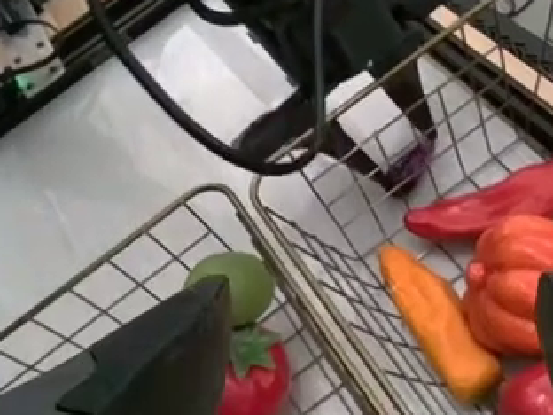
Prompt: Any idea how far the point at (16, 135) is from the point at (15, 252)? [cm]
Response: The point at (16, 135) and the point at (15, 252) sit about 15.7 centimetres from each other.

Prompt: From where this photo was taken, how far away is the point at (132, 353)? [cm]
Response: Seen from the camera, the point at (132, 353) lies at a depth of 7.7 centimetres.

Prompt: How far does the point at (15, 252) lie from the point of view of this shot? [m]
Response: The point at (15, 252) sits 0.576 metres from the camera.

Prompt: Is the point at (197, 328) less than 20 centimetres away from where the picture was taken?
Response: yes

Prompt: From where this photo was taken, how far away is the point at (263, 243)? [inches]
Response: From where the picture was taken, the point at (263, 243) is about 12.9 inches away.

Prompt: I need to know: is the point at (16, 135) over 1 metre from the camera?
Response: no

